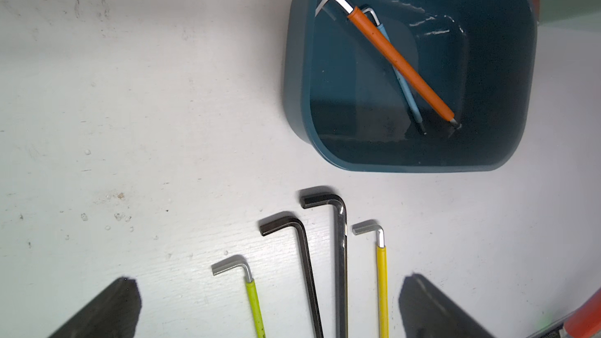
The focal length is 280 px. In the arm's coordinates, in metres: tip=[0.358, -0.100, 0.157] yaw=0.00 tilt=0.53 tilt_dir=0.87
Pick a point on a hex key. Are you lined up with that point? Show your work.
Hex key: pixel (274, 225)
Going straight down, the gripper lands at: (210, 183)
Offset right in the picture ≈ 0.056 m
Offset up in the picture ≈ -0.040 m
Picture right, in the arm's axes = (cos(yaw), sin(yaw)) = (cos(0.00), sin(0.00)) = (1.000, 0.000)
Picture up, in the arm's axes = (-sin(yaw), cos(yaw)) = (0.000, 1.000)
Move = offset right · picture right + offset up · picture up = 0.056 · (1.000, 0.000) + (-0.040) · (0.000, 1.000) = (0.056, -0.040) m
Goal = tip + move = (0.358, -0.100) + (0.056, -0.040) = (0.414, -0.140) m
Distance to move = √(0.056² + (-0.040)²) = 0.069 m
Lined up (within 0.02 m)? 0.069 ≥ 0.02, so no
